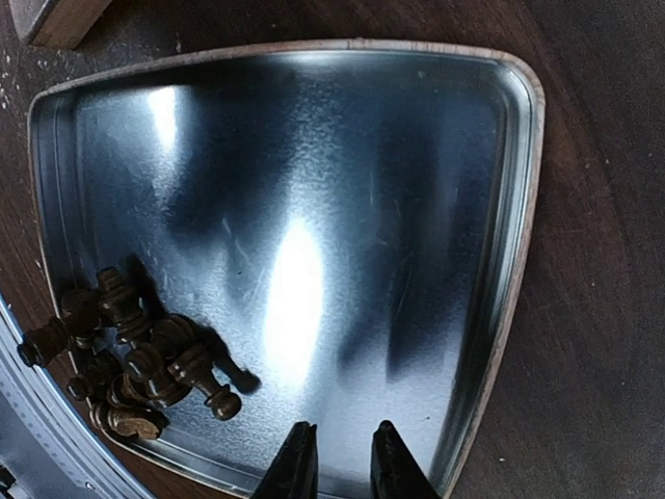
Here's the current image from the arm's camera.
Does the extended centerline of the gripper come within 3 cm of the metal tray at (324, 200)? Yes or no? no
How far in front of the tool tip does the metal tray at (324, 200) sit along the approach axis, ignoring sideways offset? 2.9 cm forward.
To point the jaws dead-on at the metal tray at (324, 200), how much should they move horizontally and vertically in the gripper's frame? 0.5 cm left, 6.0 cm up.
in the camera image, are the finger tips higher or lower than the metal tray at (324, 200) Lower.
